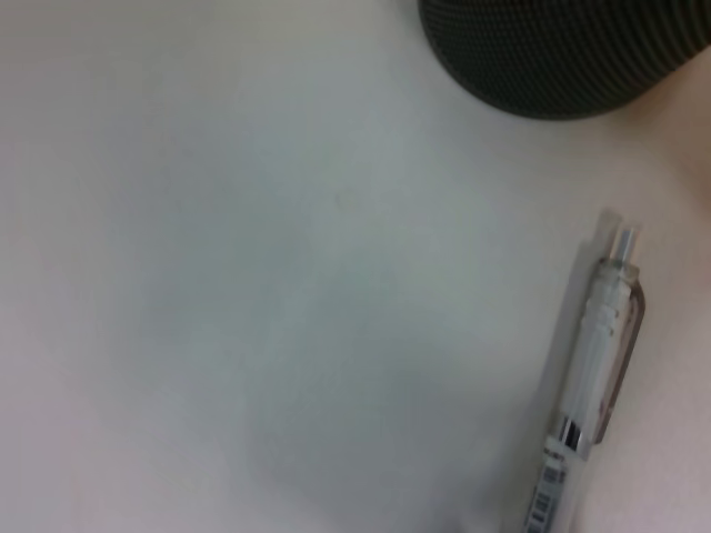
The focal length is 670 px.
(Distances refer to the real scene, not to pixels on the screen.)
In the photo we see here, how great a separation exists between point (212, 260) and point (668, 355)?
0.423ft

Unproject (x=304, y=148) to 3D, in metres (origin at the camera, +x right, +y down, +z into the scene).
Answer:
(-0.016, -0.034, 0.191)

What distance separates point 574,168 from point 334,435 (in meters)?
0.10

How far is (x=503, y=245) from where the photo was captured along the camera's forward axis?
18.8 cm

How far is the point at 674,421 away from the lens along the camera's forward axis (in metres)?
0.19

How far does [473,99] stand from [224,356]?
10.1 cm

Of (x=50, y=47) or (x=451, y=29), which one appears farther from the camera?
(x=50, y=47)

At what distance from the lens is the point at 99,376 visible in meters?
0.19

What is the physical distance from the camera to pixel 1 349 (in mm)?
193

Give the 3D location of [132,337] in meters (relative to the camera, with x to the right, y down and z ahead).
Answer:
(-0.065, 0.019, 0.191)

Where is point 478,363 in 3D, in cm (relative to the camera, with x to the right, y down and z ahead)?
(3.2, 2.7, 18.8)

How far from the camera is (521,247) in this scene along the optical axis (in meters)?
0.19

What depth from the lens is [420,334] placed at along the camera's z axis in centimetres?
18.8

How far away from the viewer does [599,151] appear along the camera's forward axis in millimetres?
188

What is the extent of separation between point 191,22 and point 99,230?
6.4 cm

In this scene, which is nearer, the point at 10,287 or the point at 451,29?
the point at 451,29

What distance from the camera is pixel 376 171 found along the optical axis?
0.19 metres

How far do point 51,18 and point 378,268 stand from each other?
0.385ft

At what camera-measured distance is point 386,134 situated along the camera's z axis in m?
0.19

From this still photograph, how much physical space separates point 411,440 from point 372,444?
1.1cm
